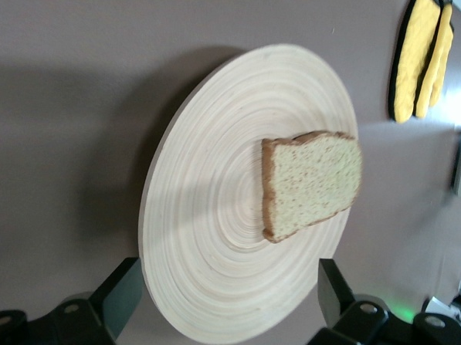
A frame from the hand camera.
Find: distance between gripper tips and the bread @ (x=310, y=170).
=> Roughly 20.5 centimetres
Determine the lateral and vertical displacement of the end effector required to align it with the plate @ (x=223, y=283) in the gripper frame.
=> 1.6 centimetres left / 7.4 centimetres down
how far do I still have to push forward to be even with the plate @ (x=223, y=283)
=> Roughly 13.7 centimetres
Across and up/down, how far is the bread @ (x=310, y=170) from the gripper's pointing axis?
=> 8.1 centimetres right / 3.7 centimetres up
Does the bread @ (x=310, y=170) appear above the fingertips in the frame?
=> Yes
